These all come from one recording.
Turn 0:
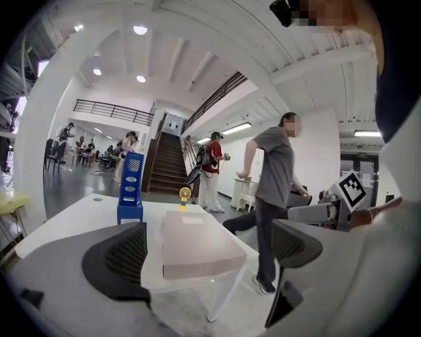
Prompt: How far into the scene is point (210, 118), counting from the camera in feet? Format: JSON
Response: {"estimate_ft": 9.6}

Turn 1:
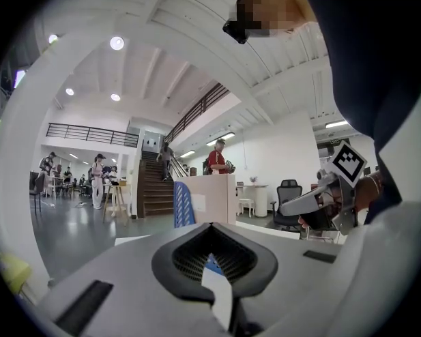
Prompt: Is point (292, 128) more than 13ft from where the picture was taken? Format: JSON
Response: {"estimate": false}

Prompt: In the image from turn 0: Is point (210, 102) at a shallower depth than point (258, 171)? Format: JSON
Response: {"estimate": false}

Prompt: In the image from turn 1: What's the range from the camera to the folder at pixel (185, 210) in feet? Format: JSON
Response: {"estimate_ft": 1.2}

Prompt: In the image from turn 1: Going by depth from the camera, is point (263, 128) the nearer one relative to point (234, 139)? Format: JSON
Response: {"estimate": true}

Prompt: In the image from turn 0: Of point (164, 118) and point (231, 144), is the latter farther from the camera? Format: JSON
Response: {"estimate": false}

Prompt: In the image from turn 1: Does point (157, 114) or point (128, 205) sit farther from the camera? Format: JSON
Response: {"estimate": "point (157, 114)"}

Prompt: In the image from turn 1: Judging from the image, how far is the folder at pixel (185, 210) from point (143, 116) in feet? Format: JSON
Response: {"estimate_ft": 25.3}

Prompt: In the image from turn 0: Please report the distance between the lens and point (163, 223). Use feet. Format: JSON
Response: {"estimate_ft": 1.5}

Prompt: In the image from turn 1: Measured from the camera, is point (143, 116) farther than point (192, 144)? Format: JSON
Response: {"estimate": true}

